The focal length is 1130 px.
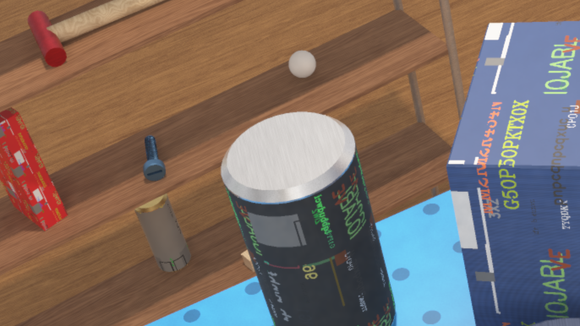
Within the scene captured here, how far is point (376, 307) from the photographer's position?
1.887 feet

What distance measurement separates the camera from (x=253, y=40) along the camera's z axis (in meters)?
2.623

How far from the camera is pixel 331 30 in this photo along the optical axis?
8.464 ft

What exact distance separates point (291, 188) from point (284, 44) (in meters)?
2.086

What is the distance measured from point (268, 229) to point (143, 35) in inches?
35.95

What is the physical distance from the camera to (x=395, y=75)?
160.2cm

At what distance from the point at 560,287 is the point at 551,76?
0.082 meters

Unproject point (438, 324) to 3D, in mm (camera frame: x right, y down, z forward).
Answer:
(78, 85, 593)

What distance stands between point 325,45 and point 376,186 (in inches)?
9.43

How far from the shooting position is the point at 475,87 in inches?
17.35

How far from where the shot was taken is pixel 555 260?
425 millimetres

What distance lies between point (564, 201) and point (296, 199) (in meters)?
0.146

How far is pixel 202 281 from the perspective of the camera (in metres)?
1.694

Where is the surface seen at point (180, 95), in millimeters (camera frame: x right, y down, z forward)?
(-244, -152, 2519)

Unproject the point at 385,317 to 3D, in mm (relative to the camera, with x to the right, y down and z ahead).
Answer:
(50, 80, 585)

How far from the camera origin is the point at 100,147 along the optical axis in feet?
7.985

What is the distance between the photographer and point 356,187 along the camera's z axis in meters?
0.534
